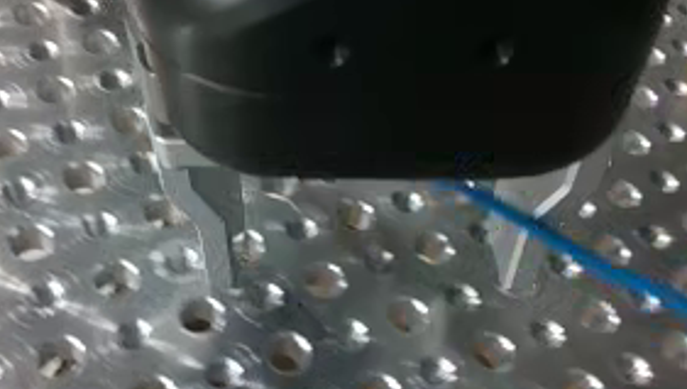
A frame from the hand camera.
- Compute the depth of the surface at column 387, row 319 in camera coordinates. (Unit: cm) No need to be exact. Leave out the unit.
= 16
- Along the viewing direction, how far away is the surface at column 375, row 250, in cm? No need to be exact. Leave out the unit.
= 17
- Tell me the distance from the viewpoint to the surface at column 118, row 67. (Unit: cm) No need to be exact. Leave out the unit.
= 19
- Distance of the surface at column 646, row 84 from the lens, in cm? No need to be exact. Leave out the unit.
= 23
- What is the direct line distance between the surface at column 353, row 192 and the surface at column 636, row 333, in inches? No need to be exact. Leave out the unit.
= 3
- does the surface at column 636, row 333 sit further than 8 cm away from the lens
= Yes.
